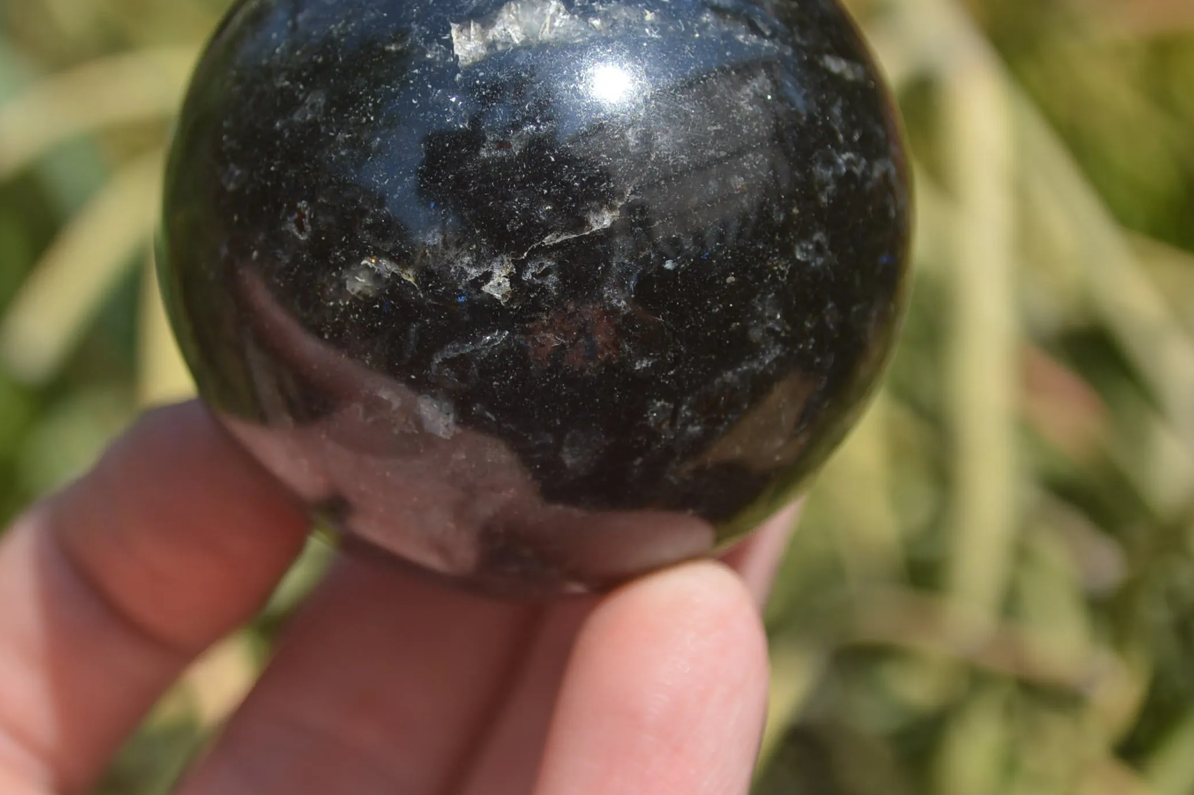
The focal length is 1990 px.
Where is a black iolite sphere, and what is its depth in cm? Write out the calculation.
Pixel: (535, 223)
Endpoints: (165, 192), (905, 254)
Span in the image = √((905 − 165)² + (254 − 192)²) = 743 px
True span ≈ 5.8 cm
Distance from the camera = focal length × true span / span in the image = 1990 × 5.8 / 743 = 15.5 cm
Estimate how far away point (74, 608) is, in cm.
19.8
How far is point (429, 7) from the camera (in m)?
0.15
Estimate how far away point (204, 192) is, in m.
0.16
